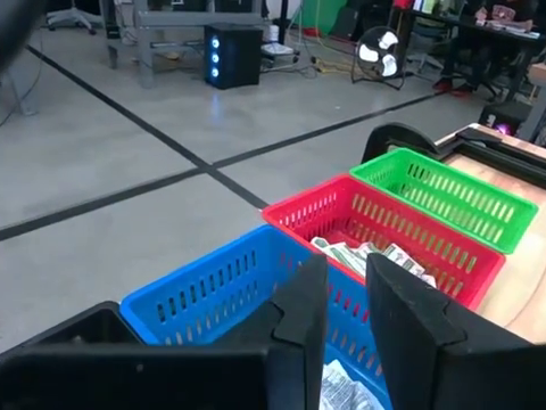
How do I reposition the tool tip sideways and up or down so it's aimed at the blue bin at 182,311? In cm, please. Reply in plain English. In the plane normal to the approach direction, the tool must move to align with the blue bin at 182,311 by 9.0 centimetres left and 7.7 centimetres down.
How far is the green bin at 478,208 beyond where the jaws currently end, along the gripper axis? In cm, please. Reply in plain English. Looking down the gripper's axis, the fingertips are behind the green bin at 478,208 by 26.3 centimetres.
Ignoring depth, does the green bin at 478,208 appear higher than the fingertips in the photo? Yes.
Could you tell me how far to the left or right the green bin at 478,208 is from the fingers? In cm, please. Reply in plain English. Lining my fingers up with the green bin at 478,208 takes a sideways move of 15.8 centimetres right.
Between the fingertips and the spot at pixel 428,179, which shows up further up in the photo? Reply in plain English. In the photo, the spot at pixel 428,179 appears further up.
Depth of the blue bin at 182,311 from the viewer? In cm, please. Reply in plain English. In camera coordinates, the blue bin at 182,311 has a depth of 21.9 centimetres.
